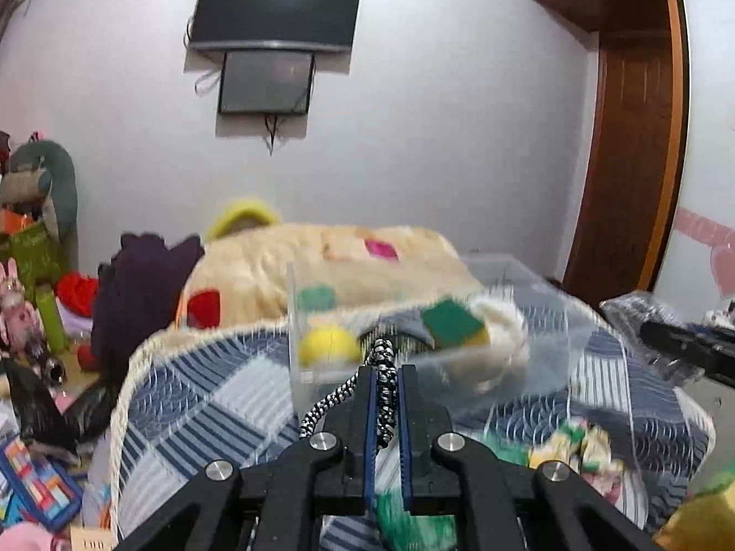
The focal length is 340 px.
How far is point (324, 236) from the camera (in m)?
0.84
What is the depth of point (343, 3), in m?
1.11
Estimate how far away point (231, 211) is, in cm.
139.9
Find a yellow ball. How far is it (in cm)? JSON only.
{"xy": [329, 343], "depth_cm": 24.1}
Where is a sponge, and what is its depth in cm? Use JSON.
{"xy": [448, 319], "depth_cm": 27.6}
